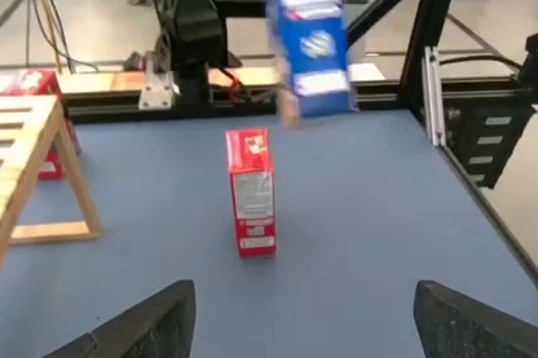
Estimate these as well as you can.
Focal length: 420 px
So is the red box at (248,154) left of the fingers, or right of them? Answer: left
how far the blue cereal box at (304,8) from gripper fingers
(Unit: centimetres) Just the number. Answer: 18.2
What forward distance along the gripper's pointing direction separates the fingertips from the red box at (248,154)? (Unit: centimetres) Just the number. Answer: 29.5
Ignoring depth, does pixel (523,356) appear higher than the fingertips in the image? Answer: no
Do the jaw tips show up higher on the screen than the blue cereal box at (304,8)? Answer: no
